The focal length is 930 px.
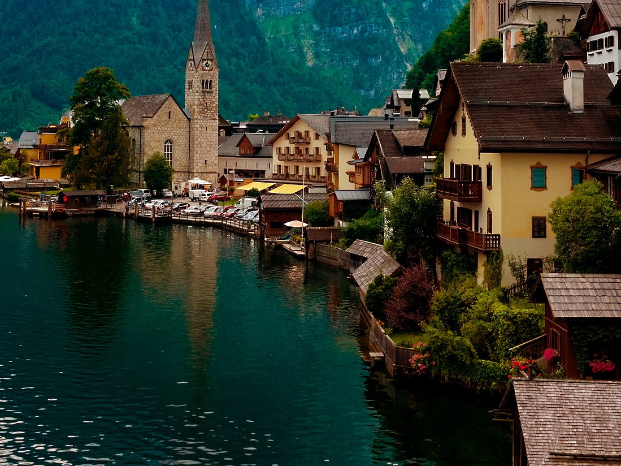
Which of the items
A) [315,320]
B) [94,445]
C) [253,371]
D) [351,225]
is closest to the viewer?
[94,445]

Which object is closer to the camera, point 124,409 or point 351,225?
point 124,409

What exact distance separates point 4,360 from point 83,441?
12.8 metres

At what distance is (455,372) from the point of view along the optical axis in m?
35.8

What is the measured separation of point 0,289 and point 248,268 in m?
17.5

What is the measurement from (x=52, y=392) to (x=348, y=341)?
14.3m

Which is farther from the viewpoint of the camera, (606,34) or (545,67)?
(606,34)

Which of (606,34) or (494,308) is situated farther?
(606,34)

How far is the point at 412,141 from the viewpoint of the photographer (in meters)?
65.7

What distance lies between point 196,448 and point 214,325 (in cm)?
1932

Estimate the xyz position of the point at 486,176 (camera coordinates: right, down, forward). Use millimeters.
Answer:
(8041, -2595, 42186)

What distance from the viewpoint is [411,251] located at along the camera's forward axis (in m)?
49.5

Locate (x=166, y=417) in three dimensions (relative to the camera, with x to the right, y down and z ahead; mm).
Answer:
(-5239, 6749, 34793)

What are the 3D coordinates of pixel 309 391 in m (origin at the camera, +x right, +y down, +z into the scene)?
(-0.03, 6.32, 37.69)

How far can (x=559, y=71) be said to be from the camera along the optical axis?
44.7 metres

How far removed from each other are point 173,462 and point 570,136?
22.0 metres

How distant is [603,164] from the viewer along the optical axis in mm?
38899

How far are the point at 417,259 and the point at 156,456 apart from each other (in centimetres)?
2236

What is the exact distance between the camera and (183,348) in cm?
4531

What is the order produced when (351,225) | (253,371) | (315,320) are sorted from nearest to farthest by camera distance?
(253,371) < (315,320) < (351,225)

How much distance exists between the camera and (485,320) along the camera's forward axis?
119 ft

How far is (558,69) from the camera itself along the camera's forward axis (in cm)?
4478

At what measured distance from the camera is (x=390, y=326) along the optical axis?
4267 cm
